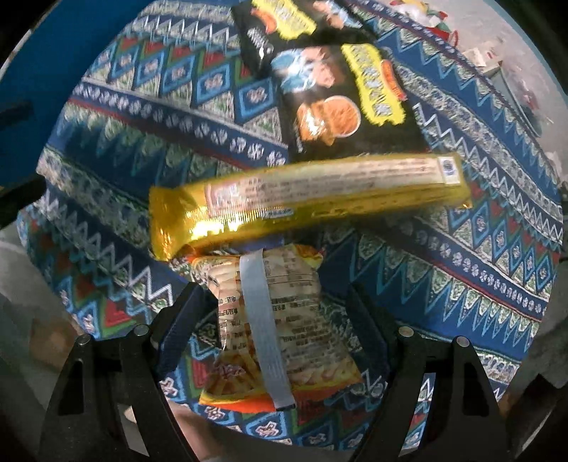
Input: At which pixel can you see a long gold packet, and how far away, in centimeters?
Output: (305,199), 9.9 centimeters
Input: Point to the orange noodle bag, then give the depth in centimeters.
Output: (280,338), 7.5 centimeters
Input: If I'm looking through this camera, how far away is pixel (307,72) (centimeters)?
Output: 10.7 centimeters
